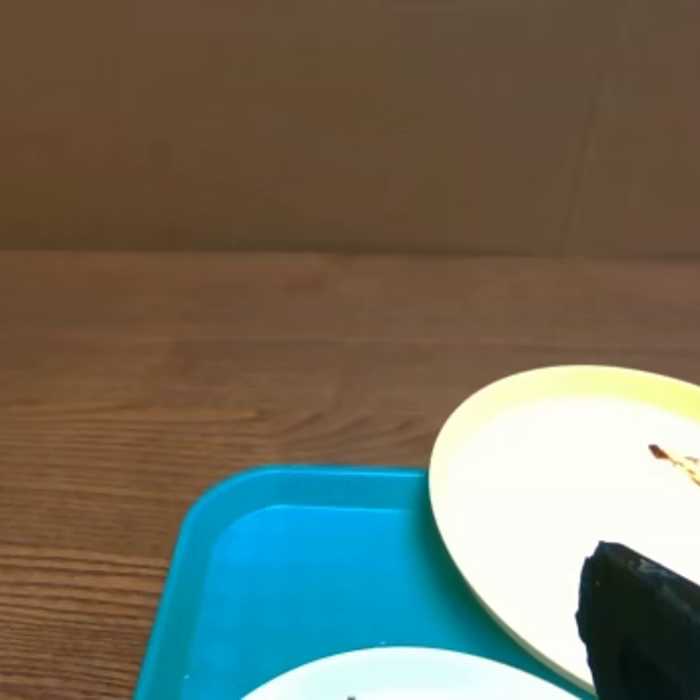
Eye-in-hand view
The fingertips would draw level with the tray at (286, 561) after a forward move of 148 mm.
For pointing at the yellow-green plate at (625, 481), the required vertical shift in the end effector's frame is down.
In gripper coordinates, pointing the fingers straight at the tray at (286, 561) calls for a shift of 8 mm right and 145 mm down.
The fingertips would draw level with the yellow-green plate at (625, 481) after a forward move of 177 mm.
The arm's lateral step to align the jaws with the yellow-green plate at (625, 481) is 171 mm right.
